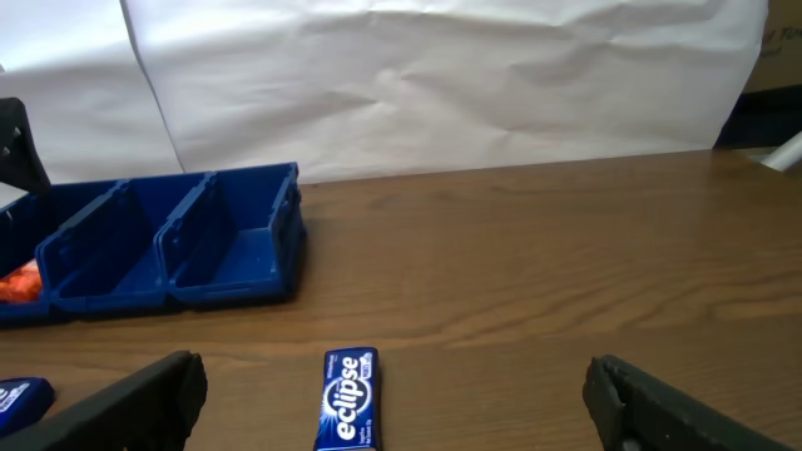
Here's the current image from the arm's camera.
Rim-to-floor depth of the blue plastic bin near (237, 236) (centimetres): 7.8
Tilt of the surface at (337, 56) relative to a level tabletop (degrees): 88
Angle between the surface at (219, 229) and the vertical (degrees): 3
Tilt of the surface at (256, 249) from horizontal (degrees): 1
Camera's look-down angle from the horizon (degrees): 30
